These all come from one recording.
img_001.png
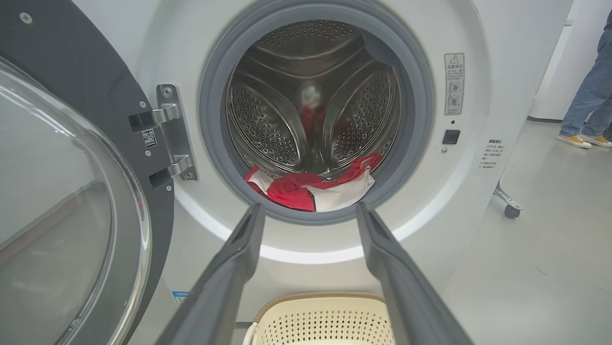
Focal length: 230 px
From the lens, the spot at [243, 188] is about 14.6 inches away.
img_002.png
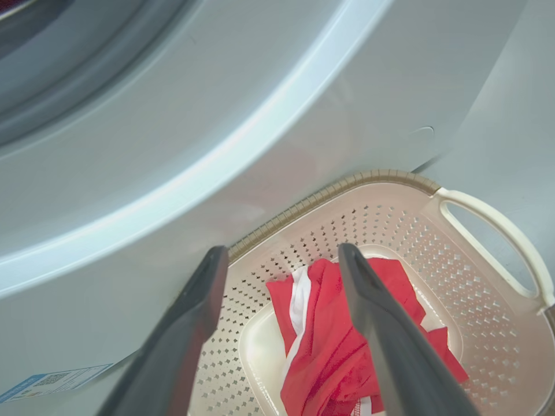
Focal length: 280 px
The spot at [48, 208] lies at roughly 5.9 inches from the camera.
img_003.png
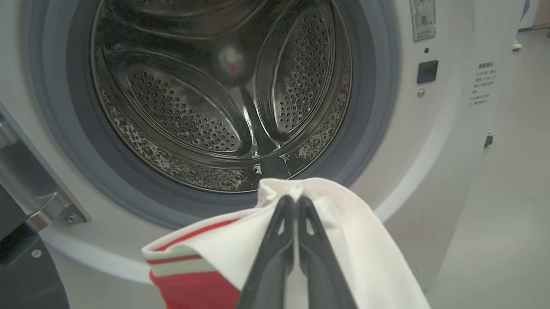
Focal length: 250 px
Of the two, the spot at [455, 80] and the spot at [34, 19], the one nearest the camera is the spot at [34, 19].
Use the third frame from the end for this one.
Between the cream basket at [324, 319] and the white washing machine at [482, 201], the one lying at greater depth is the cream basket.
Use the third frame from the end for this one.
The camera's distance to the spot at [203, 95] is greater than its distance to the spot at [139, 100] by 1.8 inches.
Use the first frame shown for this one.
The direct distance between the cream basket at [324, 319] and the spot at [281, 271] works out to 5.9 inches.
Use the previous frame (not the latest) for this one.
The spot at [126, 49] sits 4.8 inches from the camera.
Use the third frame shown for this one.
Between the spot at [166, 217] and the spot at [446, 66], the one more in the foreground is the spot at [446, 66].
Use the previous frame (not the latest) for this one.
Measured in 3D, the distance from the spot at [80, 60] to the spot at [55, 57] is 0.3 inches.
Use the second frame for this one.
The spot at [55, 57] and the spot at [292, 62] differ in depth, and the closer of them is the spot at [55, 57].
